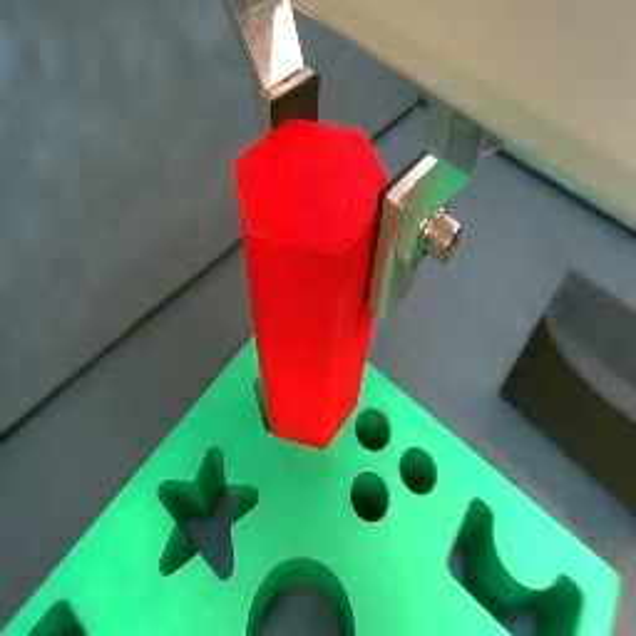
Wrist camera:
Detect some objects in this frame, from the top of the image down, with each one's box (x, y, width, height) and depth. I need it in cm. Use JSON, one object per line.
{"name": "black block", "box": [502, 271, 134, 243], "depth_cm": 25.3}
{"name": "green shape sorting board", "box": [5, 343, 614, 293], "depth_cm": 21.0}

